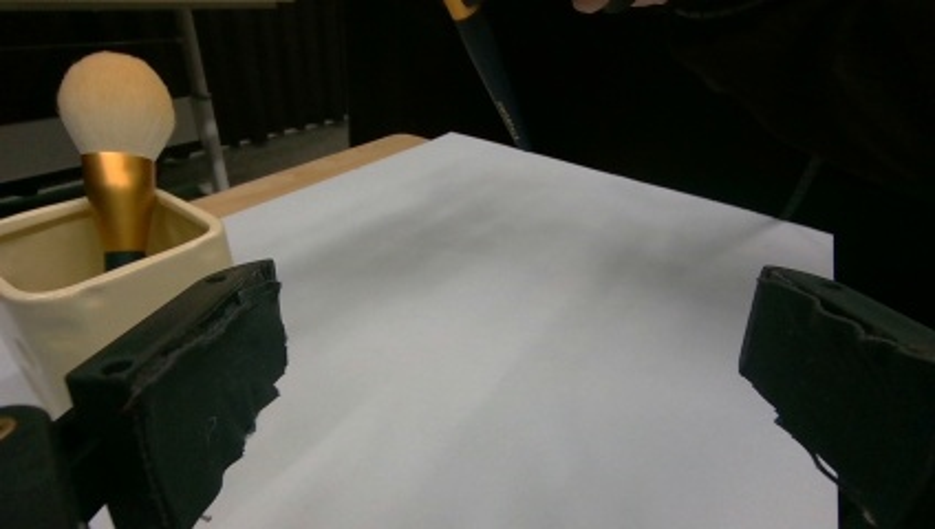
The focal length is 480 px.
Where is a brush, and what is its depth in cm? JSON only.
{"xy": [115, 100], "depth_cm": 21.6}
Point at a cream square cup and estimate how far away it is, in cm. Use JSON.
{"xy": [73, 305], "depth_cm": 17.2}
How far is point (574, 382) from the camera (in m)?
0.301
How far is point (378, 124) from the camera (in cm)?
152.7
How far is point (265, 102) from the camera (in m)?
2.285
